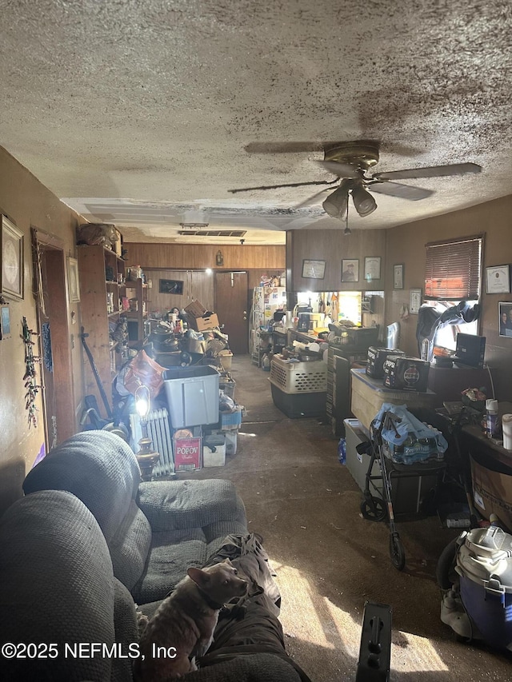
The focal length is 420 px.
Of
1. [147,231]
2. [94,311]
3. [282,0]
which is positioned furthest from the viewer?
[147,231]

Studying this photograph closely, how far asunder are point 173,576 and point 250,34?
2160 mm

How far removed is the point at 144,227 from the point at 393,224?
3.13 m

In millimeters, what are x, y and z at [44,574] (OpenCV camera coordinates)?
(-604, 667, 1186)

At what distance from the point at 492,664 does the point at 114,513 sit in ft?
6.29

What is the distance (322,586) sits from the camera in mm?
2490

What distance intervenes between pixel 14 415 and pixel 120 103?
159 centimetres

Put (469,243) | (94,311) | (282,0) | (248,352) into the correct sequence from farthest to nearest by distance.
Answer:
(248,352), (94,311), (469,243), (282,0)

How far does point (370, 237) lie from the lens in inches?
204

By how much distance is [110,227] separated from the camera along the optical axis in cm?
424

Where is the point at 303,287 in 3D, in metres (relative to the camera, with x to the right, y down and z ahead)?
(0.59, -0.66, 5.11)

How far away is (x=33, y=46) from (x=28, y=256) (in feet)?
5.12

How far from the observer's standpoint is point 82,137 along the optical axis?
189 cm

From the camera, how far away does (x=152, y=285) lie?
917cm

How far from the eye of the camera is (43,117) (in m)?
1.65

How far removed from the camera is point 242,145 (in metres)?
2.03

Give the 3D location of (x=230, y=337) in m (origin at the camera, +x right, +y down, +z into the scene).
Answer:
(-0.60, -0.08, 9.96)

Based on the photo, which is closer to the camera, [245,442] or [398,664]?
[398,664]

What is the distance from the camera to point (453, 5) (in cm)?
96

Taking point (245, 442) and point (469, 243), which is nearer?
point (469, 243)

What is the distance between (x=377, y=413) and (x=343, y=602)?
56.2 inches

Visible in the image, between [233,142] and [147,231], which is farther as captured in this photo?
[147,231]

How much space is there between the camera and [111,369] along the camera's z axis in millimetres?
4762
